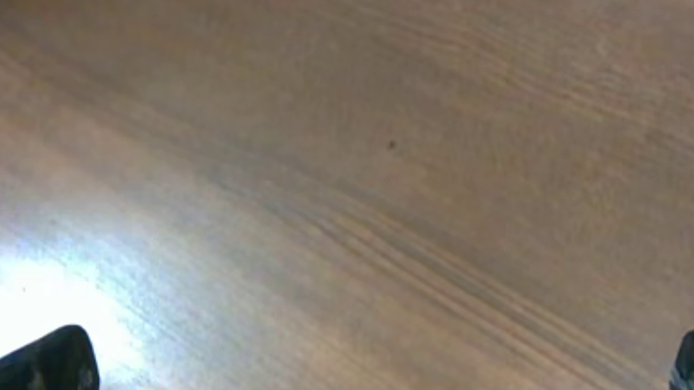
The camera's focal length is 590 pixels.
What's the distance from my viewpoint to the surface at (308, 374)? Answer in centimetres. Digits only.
46.5
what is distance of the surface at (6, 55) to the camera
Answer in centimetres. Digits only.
63.8
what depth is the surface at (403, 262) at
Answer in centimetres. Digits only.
44.6
